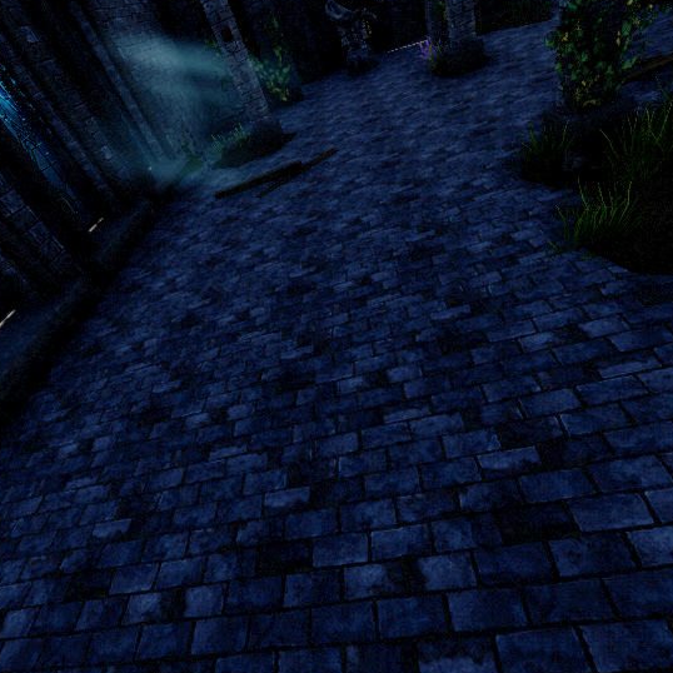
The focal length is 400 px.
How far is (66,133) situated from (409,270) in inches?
261

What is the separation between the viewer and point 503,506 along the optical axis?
2.35 m

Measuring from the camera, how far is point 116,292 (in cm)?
659

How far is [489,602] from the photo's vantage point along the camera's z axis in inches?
80.1

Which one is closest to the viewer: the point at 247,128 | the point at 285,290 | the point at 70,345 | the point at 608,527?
the point at 608,527

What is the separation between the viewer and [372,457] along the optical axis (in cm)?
284

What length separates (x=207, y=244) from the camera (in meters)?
6.85

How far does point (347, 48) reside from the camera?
15.4 m

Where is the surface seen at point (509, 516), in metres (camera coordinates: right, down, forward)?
(0.98, 1.02, 2.30)

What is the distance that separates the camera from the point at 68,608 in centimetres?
269

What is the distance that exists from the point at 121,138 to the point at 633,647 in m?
10.1

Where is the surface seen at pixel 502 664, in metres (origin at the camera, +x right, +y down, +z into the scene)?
(0.76, 1.51, 1.85)

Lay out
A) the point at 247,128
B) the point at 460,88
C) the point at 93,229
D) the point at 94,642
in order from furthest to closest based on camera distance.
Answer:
the point at 247,128, the point at 460,88, the point at 93,229, the point at 94,642

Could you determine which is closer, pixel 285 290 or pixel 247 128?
pixel 285 290

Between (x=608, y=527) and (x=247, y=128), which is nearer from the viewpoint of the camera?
(x=608, y=527)

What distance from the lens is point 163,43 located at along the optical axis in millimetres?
11759

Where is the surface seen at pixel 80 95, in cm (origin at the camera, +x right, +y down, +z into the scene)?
(-486, -457, 747)

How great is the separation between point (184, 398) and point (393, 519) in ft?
8.09

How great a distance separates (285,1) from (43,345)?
1534cm

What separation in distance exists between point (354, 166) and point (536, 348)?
17.6 ft

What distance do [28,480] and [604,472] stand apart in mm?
4827

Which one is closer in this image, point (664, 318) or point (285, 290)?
point (664, 318)

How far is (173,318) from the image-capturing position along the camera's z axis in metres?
5.29
